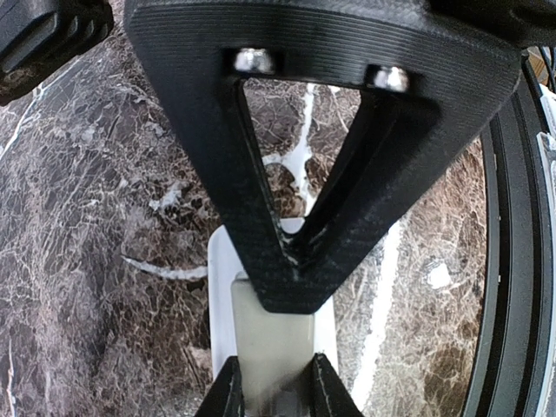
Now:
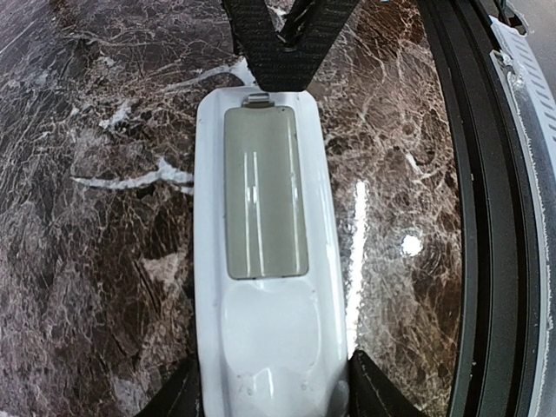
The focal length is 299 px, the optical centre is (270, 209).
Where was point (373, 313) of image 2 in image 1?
[386, 408]
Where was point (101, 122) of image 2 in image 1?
[151, 202]
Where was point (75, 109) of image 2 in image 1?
[124, 181]
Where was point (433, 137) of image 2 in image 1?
[469, 244]
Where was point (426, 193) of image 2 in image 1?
[452, 303]
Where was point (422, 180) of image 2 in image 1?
[451, 290]
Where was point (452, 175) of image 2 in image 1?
[480, 283]
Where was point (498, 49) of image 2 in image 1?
[545, 132]
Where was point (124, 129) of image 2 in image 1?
[175, 214]
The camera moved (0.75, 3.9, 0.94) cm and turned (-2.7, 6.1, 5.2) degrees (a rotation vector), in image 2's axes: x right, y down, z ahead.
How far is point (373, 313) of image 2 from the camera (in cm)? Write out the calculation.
Same point in image 1: (386, 408)
Lens distortion: too large to triangulate
Depth ~ 10.5 cm
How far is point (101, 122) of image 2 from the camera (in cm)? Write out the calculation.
Same point in image 1: (151, 202)
Lens distortion: too large to triangulate
Depth ~ 12.7 cm
